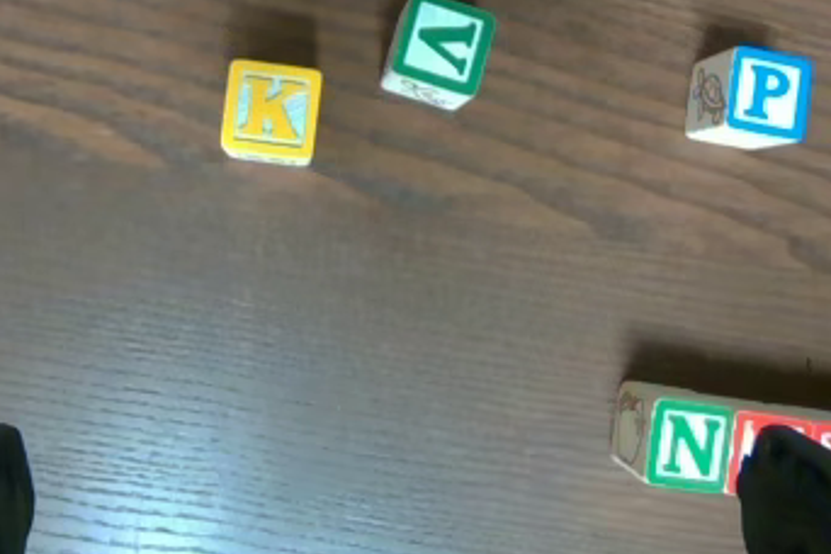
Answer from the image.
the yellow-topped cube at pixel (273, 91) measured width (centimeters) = 3
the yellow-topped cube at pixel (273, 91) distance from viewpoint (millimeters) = 258
